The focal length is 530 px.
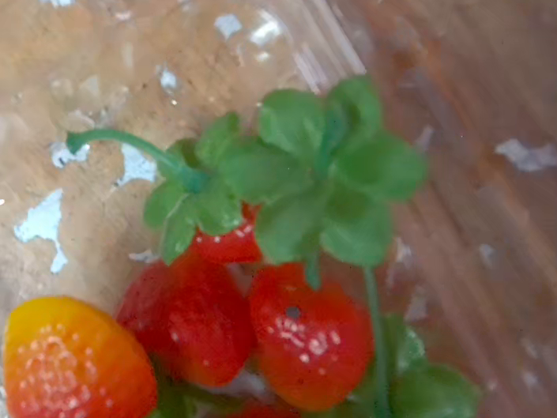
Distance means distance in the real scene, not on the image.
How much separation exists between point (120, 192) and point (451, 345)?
0.074 metres

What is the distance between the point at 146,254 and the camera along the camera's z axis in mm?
115

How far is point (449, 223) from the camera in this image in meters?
0.125

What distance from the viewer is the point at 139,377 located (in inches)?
3.50

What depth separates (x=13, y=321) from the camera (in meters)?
0.085

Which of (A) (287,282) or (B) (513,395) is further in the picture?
(B) (513,395)

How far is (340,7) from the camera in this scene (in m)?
0.121

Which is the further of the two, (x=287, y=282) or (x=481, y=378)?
(x=481, y=378)

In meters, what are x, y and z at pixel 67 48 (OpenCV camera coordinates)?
(-0.047, -0.034, 0.111)

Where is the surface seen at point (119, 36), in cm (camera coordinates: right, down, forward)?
(-3.5, -3.6, 11.3)

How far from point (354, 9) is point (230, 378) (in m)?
0.076

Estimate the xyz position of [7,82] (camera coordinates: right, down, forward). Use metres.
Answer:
(-0.061, -0.027, 0.109)

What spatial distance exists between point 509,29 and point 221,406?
0.093 metres

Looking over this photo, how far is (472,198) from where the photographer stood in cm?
12.6

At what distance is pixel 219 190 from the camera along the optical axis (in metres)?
0.103

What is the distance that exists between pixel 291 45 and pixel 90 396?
7.8 centimetres

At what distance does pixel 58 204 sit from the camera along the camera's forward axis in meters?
0.111

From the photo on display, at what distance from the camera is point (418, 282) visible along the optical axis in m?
0.124

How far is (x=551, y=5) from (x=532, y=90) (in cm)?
1.6

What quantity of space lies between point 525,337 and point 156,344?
74 millimetres
